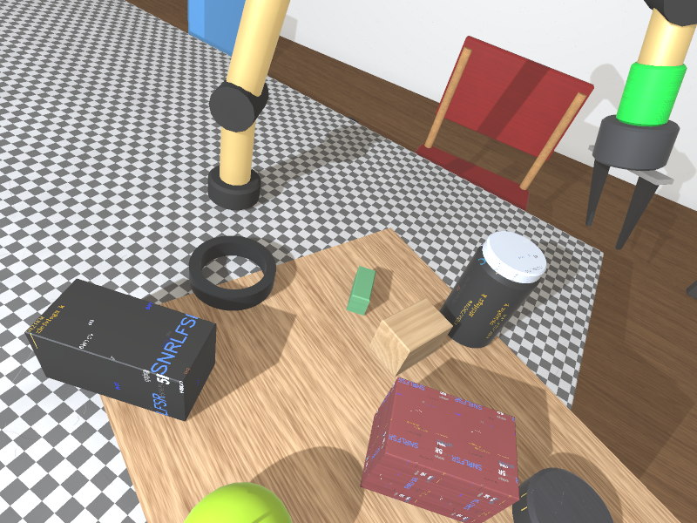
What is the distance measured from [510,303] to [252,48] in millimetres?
394

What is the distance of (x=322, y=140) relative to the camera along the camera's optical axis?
803mm

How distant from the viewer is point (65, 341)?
1.140 ft

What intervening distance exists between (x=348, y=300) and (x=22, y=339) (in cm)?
33.8

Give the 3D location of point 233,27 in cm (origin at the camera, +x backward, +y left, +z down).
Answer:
(-224.9, 60.0, -121.5)

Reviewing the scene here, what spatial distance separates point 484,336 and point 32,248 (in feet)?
1.734

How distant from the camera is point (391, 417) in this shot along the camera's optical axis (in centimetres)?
36.0

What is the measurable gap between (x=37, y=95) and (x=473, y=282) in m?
0.730

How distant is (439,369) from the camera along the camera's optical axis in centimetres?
50.4

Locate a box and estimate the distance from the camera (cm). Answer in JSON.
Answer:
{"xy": [442, 453], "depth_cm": 34.8}

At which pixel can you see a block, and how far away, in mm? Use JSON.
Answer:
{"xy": [361, 290], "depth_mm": 520}

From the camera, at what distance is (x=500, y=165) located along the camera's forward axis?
2681 mm

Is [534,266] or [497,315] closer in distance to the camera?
[534,266]

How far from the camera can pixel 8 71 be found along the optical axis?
0.720 m

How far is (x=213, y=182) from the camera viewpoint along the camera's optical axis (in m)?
0.591

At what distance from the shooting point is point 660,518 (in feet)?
1.445

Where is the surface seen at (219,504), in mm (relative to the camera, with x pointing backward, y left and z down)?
(-296, 88, 166)

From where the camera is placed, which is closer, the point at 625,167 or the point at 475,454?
the point at 475,454

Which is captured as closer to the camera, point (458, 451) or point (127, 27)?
point (458, 451)
